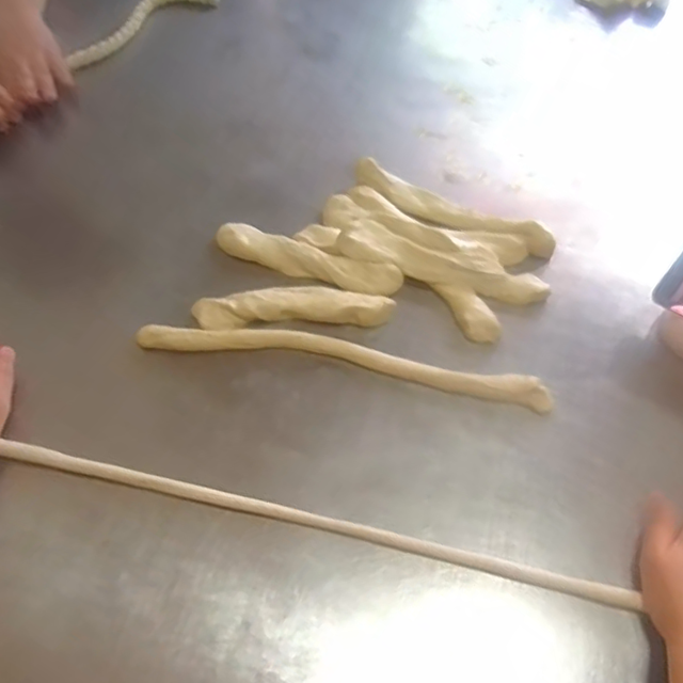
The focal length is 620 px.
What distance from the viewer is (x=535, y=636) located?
436 mm

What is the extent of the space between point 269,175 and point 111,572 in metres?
0.45

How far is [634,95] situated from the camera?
2.780 feet

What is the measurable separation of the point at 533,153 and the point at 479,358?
1.056 feet

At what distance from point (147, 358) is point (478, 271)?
0.33 meters

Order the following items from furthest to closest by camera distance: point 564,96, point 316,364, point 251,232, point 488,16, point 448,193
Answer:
point 488,16, point 564,96, point 448,193, point 251,232, point 316,364

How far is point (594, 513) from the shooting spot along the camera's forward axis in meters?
0.49

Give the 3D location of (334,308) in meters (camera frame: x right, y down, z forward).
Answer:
(-0.005, -0.029, 0.604)

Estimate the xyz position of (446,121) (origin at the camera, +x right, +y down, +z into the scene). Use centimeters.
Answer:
(13.6, -27.7, 80.7)

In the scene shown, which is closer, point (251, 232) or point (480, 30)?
point (251, 232)

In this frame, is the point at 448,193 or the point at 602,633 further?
the point at 448,193

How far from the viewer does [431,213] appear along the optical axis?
68.0 centimetres

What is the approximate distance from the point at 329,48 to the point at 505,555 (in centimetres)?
71.2

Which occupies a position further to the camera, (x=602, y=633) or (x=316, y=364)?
(x=316, y=364)

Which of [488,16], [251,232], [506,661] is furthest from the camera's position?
[488,16]

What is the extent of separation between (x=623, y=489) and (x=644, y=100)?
59.0cm

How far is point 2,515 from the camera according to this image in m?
0.51

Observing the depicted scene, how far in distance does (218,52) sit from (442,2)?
36.1cm

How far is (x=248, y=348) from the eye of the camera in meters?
0.58

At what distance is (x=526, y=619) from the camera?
444 millimetres

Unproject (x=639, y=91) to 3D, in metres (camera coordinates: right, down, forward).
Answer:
(0.408, -0.338, 0.852)

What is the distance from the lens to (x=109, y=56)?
2.735 feet

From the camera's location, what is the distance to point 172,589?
0.46 m
